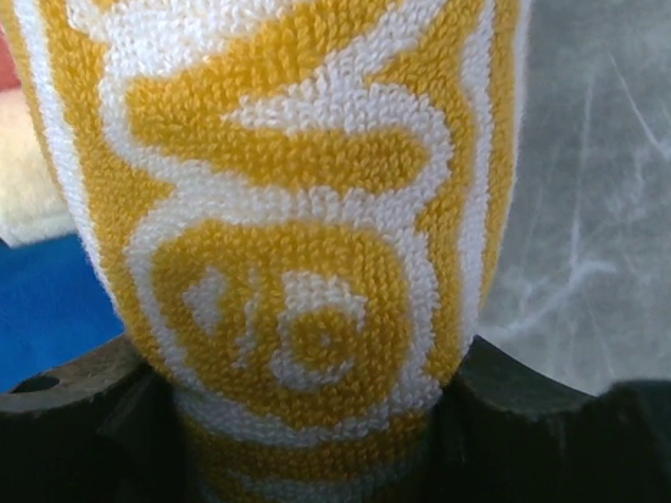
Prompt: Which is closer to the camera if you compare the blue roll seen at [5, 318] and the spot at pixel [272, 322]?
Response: The spot at pixel [272, 322] is the nearer one.

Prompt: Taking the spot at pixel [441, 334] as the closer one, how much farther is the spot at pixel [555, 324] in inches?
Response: The gap is 7.6 inches.

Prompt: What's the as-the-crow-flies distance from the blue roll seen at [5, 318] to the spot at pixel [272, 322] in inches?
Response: 6.9 inches or so.

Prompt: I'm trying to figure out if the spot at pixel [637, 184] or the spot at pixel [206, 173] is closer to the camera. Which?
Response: Going with the spot at pixel [206, 173].

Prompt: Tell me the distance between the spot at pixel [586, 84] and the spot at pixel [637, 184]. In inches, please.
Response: That's roughly 2.1 inches.

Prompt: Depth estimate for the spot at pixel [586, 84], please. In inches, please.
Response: Roughly 10.4 inches from the viewpoint.

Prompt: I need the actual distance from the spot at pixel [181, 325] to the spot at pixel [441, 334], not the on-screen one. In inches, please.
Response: roughly 1.5 inches

